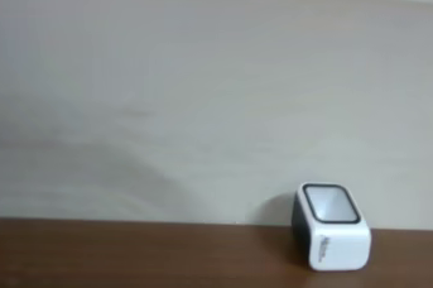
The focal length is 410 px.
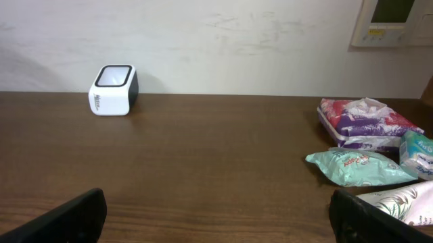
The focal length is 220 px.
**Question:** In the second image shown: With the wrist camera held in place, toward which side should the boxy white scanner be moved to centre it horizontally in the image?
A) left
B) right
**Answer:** B)

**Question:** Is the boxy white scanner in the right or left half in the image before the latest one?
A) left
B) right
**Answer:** B)

